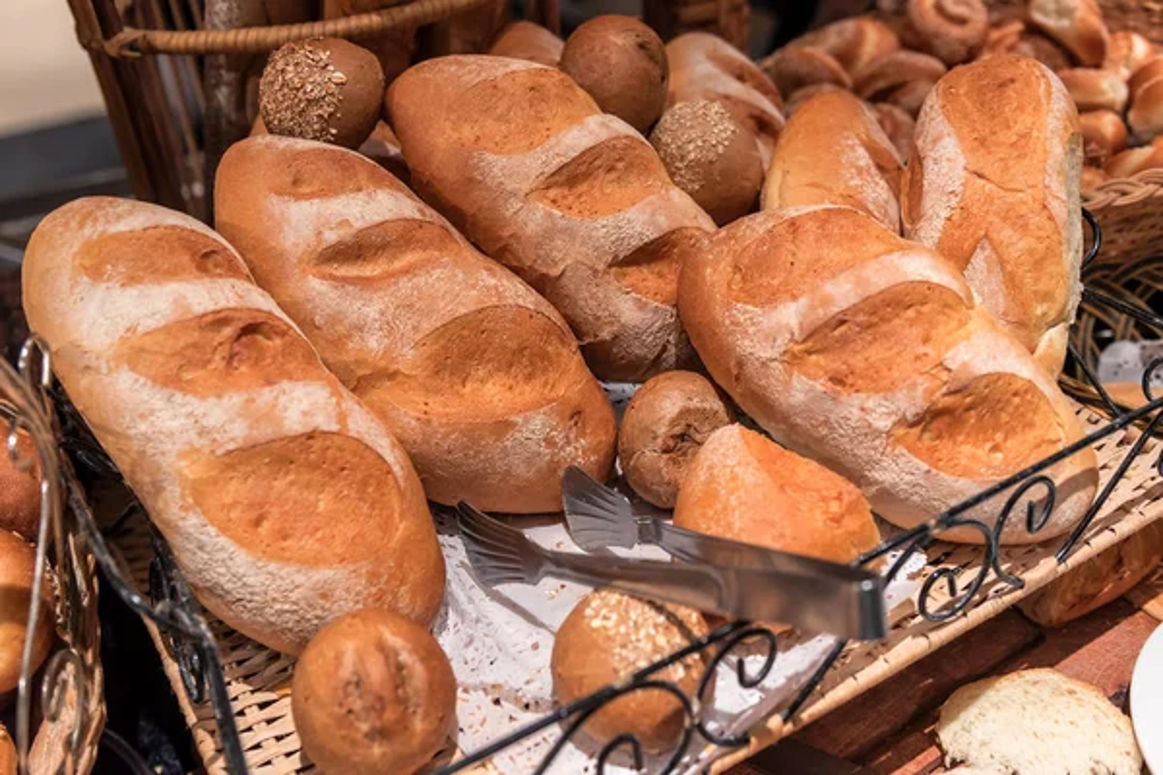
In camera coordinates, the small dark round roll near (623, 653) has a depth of 726 millimeters.
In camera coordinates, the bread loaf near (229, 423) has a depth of 789 millimeters.
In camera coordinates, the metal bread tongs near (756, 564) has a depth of 725 millimeters.
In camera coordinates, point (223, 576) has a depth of 777 millimeters.
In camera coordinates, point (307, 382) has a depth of 820 millimeters.
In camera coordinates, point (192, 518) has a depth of 779 millimeters.
